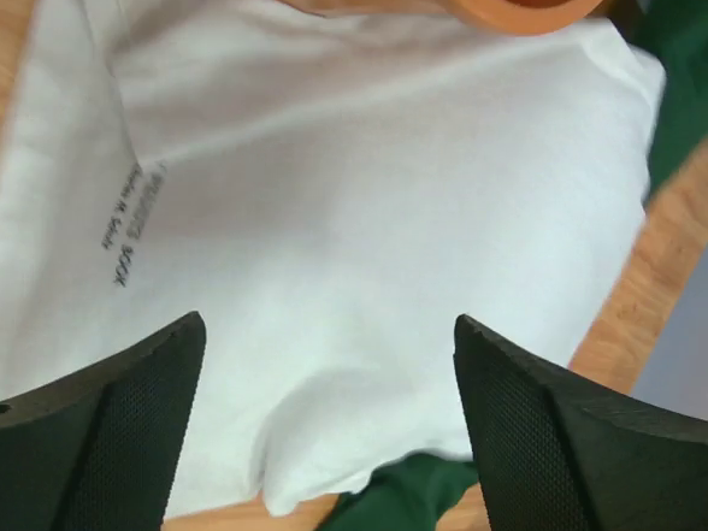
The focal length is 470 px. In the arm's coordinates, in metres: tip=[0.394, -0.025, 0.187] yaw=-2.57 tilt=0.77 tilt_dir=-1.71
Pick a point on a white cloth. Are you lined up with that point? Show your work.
White cloth: pixel (359, 181)
Going straight down, the gripper lands at: (189, 228)
Error right in the picture ≈ 0.091 m
Error up in the picture ≈ 0.026 m
Picture right, in the arm's axes = (cos(yaw), sin(yaw)) = (cos(-2.57), sin(-2.57)) = (-0.841, -0.541)
Picture up, in the arm's axes = (-sin(yaw), cos(yaw)) = (0.541, -0.841)
Move = error right * picture right + error up * picture up = 0.091 * (-0.841, -0.541) + 0.026 * (0.541, -0.841) = (-0.062, -0.071) m
New position = tip + move = (0.394, -0.025) + (-0.062, -0.071) = (0.332, -0.096) m
Distance to move = sqrt((-0.062)^2 + (-0.071)^2) = 0.094 m
Lined up (within 0.02 m)? 0.094 >= 0.02, so no
